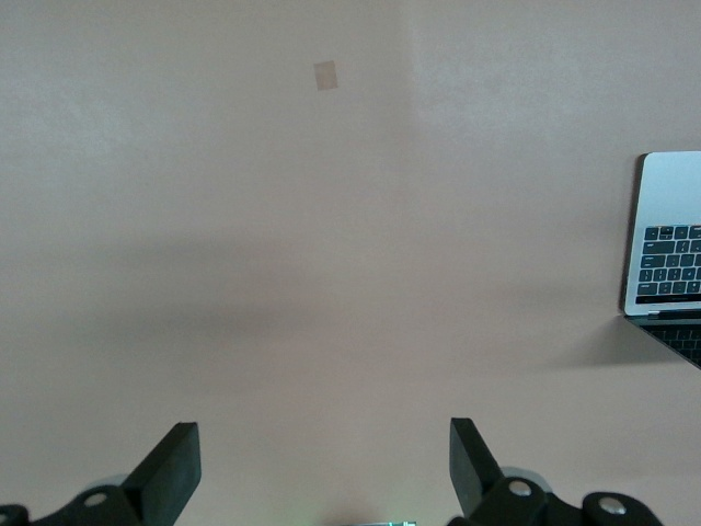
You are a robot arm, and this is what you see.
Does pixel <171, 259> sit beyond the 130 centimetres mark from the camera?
Nope.
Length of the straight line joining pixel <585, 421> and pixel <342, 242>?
About 43.5 centimetres.
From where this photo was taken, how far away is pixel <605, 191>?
About 52.4 centimetres.
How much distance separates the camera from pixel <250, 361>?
About 57.3 centimetres.
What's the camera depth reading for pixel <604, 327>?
About 56.9 centimetres.
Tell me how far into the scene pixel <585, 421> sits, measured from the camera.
About 60.5 centimetres.
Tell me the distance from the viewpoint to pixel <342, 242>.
About 53.5 centimetres.
